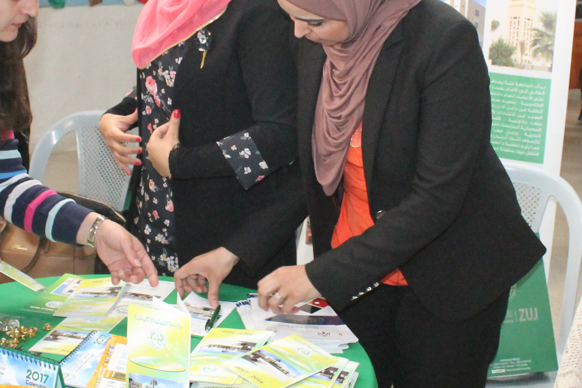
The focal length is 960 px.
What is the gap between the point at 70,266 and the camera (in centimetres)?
230

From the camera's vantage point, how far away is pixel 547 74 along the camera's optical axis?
122 inches

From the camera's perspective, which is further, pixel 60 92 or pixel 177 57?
pixel 60 92

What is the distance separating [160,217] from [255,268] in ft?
1.13

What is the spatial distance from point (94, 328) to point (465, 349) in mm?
747

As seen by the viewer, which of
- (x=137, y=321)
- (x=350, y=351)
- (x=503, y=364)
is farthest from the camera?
(x=503, y=364)

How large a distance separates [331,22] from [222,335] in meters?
0.65

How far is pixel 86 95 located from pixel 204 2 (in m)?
4.56

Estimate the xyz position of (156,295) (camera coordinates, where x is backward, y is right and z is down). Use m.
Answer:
(-2.03, -0.28, 0.21)

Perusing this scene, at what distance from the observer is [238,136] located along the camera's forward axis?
7.00ft

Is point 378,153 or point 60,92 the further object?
point 60,92

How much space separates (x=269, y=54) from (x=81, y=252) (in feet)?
2.11

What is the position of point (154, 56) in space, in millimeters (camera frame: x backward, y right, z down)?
(-2291, -327, -331)

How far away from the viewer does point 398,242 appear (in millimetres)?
1882

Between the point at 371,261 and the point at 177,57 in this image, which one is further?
the point at 177,57

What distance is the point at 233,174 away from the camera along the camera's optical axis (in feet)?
7.07

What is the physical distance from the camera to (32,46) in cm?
205

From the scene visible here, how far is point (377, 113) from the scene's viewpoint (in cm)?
192

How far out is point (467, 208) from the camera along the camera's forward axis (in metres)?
1.97

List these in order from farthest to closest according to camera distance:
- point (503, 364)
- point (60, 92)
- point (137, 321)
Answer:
1. point (60, 92)
2. point (503, 364)
3. point (137, 321)

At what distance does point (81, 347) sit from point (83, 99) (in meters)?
5.07

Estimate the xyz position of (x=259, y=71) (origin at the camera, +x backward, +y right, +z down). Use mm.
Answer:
(-2166, -72, -279)

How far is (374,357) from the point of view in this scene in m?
2.12
